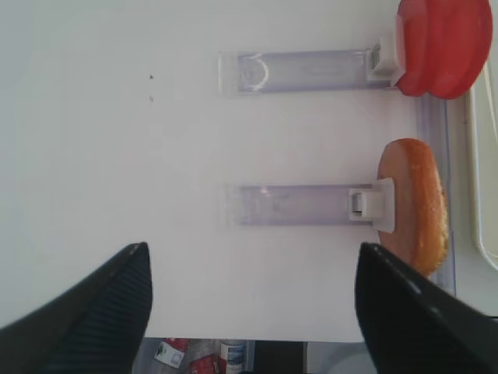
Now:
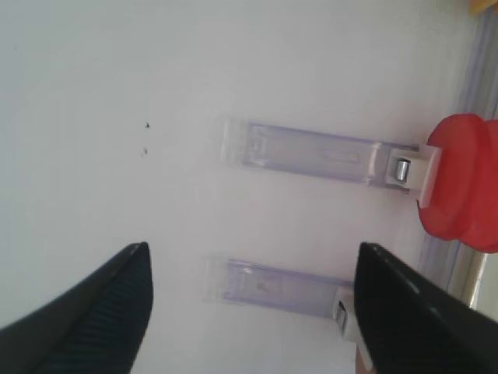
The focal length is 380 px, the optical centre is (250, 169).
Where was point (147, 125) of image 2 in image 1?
[150, 77]
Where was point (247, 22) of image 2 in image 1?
out of view
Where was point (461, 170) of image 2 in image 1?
[420, 14]
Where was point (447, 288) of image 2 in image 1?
[452, 172]
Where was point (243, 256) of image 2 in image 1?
[254, 179]
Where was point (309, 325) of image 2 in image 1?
[330, 237]
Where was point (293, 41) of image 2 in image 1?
out of view
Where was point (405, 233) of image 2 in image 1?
[398, 126]
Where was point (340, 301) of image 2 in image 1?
[352, 195]
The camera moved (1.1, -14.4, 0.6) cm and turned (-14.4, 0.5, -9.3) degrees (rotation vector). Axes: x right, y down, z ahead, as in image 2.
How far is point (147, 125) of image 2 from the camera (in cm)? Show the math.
In image 1: (150, 77)
Lens distortion: small
Corrected for the turn = (150, 77) rotated by (14.4, -0.5, 9.3) degrees = (162, -51)
Parallax in y = -51 - 125 = -176 px
Pixels from centre = -51 - 169 = -220 px
Depth = (focal length * move down - pixels from centre * move ahead) / parallax = (380 * (-14.4) - (-220) * 0.6) / (-176) = (-5472 - (-132)) / (-176) = -5340 / (-176) = 30.3 cm
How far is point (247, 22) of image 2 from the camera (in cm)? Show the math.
In image 1: out of view, so can't triangulate
Depth by eye ≈ 28.1 cm
